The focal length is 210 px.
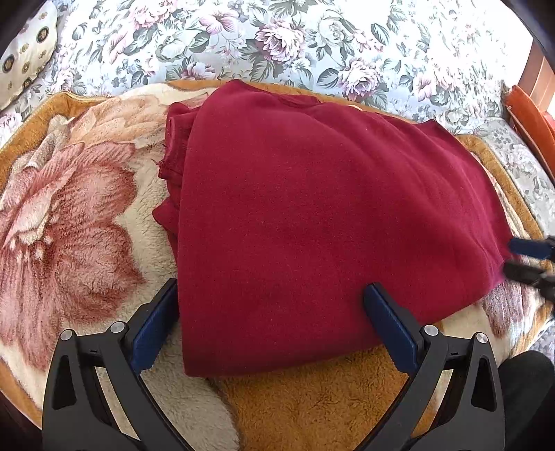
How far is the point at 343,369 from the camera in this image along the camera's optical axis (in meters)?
0.08

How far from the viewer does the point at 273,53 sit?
258 millimetres

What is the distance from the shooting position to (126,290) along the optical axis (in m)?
0.09

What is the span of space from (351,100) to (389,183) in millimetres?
295

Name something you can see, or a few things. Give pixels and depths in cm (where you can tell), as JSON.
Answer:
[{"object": "floral bedspread", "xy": [278, 42]}, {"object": "dark red garment", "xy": [312, 222], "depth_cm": 10.3}, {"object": "patterned cushion", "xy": [24, 59]}, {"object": "plush flower-print blanket", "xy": [69, 222]}]

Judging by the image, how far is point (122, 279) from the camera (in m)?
0.09

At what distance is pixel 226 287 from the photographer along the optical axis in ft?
0.27

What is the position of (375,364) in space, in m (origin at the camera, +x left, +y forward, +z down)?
(-0.051, 0.083, 0.069)

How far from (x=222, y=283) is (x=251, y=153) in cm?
7.3

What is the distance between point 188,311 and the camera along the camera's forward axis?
74 millimetres

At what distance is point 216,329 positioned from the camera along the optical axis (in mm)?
74

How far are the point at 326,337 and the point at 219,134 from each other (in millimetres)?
122

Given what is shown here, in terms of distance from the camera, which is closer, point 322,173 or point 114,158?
point 322,173

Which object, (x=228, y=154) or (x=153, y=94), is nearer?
(x=228, y=154)

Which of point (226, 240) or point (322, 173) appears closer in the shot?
point (226, 240)

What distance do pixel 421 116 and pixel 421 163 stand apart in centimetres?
31.1

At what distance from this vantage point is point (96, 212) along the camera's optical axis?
0.11 m

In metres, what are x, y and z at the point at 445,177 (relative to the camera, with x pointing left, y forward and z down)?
(-0.160, 0.150, -0.047)
